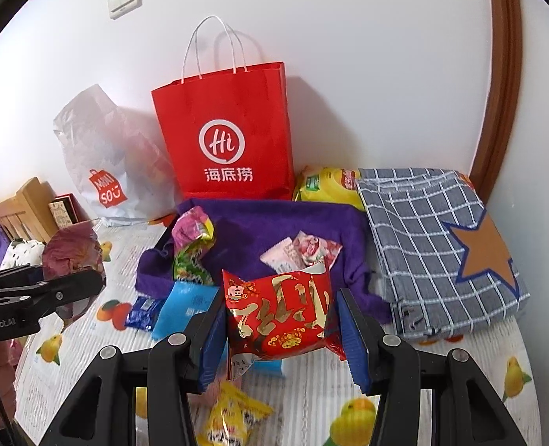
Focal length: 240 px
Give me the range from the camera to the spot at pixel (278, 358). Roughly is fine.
Somewhere near 4 inches.
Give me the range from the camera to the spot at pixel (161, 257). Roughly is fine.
Somewhere near 15 inches.
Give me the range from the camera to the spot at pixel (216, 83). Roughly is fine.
Somewhere near 13 inches.
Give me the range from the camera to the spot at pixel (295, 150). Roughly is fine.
Somewhere near 20 inches.
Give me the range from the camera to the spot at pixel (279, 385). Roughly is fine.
Somewhere near 9 inches.
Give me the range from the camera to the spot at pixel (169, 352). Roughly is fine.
Somewhere near 3 inches.
